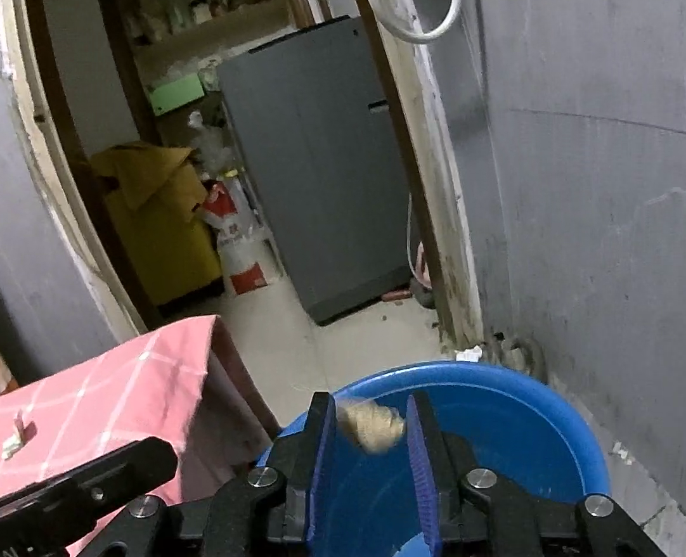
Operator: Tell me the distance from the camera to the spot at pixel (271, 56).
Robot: 0.898 m.
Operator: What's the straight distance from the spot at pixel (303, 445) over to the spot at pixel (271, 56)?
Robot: 1.039 m.
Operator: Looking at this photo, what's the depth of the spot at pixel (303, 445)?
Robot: 0.091 m.
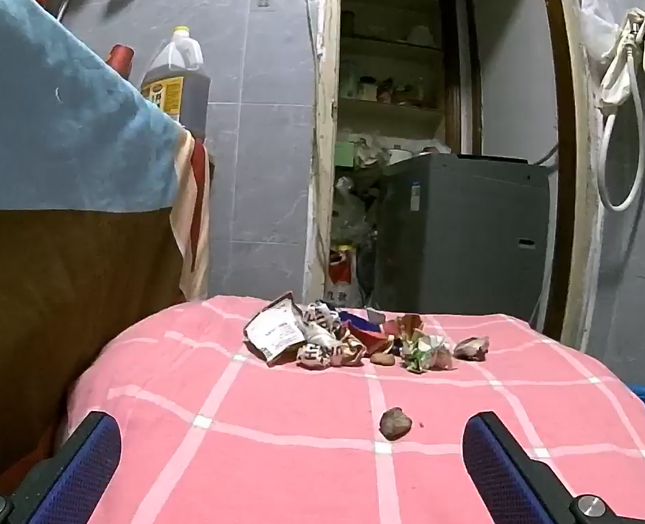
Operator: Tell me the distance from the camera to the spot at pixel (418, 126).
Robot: 2.174 m.
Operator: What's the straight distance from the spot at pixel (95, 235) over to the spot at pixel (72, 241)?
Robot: 0.039 m.
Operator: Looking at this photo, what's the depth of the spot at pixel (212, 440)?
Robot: 0.209 m.
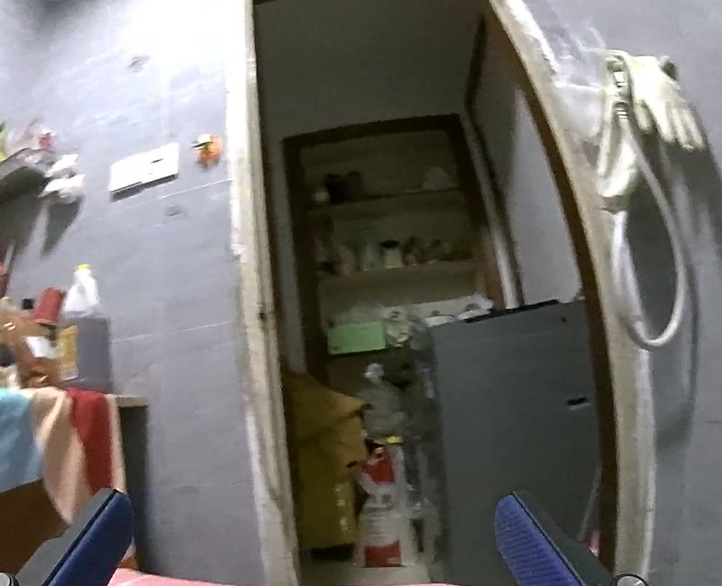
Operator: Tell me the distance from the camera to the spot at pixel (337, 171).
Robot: 2.274 m.
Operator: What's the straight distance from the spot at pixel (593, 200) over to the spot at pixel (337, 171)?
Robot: 1.657 m.
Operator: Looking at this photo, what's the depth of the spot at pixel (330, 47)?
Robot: 1.714 m.
